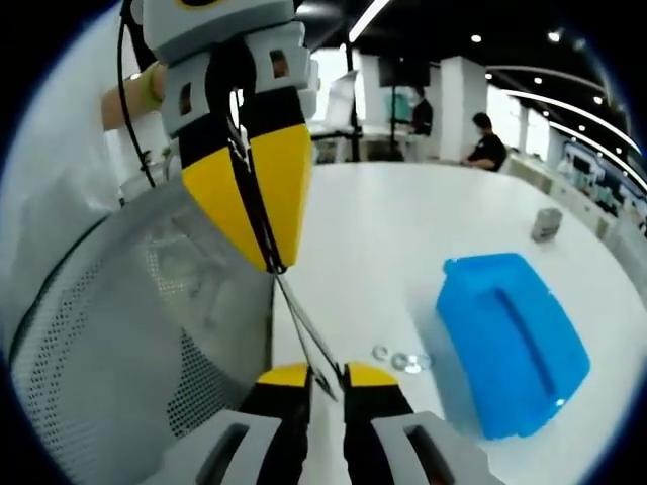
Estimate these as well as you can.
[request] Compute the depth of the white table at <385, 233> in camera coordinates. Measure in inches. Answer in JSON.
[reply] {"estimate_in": 12.3}
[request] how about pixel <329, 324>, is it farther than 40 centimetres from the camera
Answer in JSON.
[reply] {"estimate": false}
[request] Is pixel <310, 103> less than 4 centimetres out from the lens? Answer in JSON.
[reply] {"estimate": false}
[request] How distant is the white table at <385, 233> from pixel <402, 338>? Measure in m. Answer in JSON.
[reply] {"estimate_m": 0.177}
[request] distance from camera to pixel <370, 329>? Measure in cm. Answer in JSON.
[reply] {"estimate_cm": 18.6}
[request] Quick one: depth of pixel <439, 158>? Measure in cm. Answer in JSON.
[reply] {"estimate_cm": 357.5}
